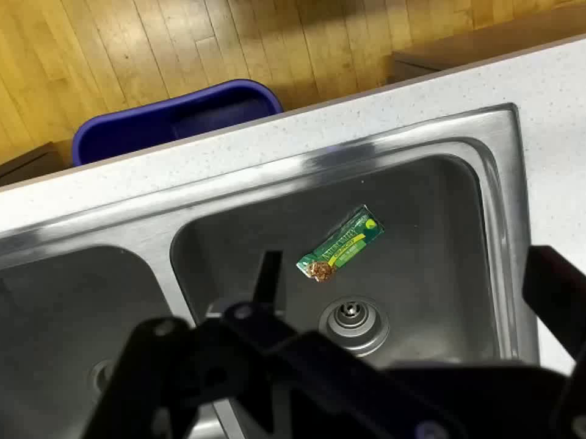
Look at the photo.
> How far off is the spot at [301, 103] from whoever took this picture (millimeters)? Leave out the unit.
1370
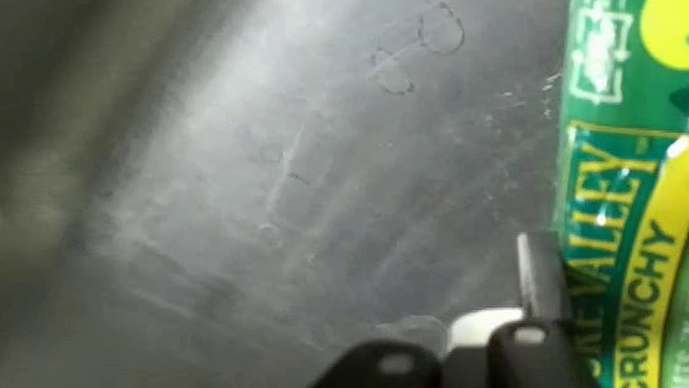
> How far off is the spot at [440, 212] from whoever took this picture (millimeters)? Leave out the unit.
327
